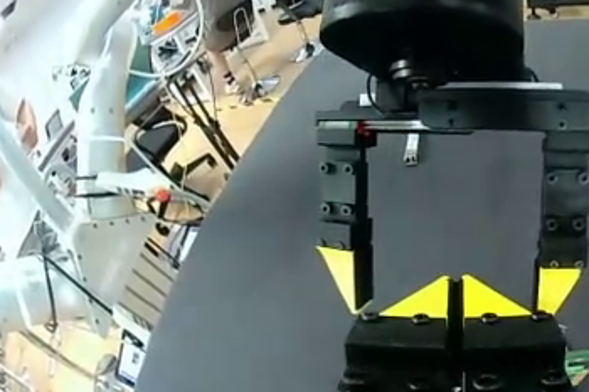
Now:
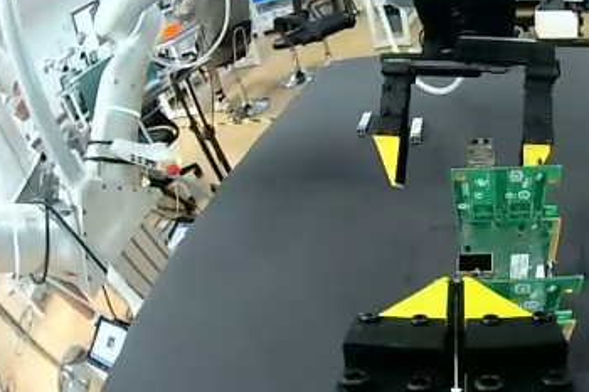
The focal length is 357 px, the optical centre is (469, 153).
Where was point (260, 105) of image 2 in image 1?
[270, 83]
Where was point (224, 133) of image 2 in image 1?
[234, 120]
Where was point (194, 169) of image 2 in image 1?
[207, 158]
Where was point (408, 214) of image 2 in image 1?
[399, 275]
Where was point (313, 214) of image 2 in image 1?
[294, 269]
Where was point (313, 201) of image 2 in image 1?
[294, 250]
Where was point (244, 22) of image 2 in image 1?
[243, 3]
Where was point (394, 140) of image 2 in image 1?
[344, 255]
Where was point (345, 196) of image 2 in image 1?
hidden
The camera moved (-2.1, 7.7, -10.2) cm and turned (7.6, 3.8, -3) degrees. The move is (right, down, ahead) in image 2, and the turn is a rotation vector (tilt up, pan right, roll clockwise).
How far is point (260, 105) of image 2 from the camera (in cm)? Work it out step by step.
Match in image 1: (270, 83)
Lens distortion: too large to triangulate
Depth ≈ 241.0 cm
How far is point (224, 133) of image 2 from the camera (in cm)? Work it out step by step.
Match in image 1: (234, 120)
Lens distortion: too large to triangulate
Depth ≈ 217.8 cm
